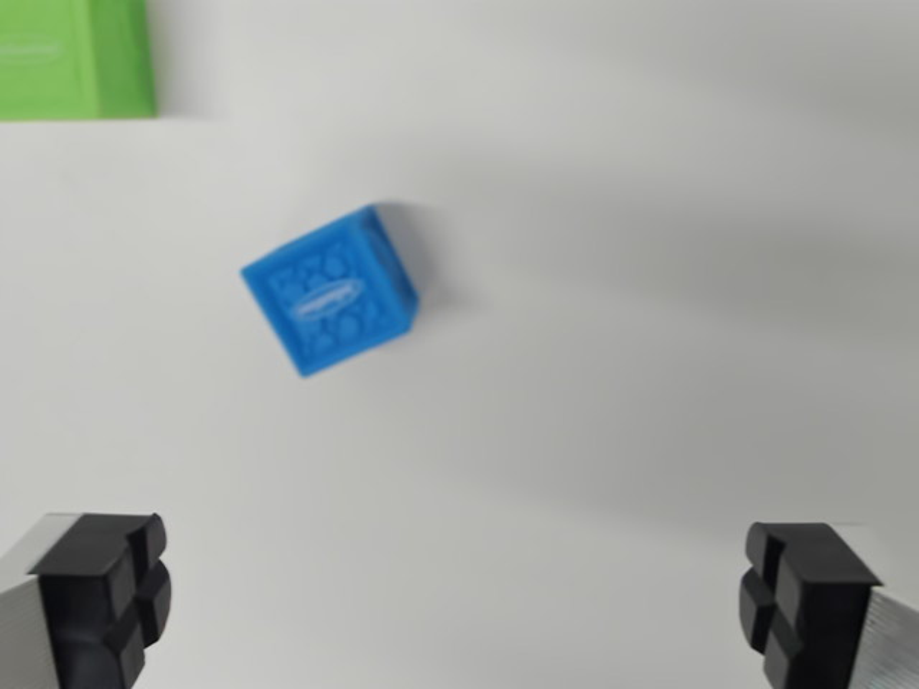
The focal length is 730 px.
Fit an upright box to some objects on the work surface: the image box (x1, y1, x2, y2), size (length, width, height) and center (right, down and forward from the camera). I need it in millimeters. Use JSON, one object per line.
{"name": "blue cube", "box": [243, 207, 418, 376], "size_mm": [57, 53, 49], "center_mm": [-53, -27, 328]}

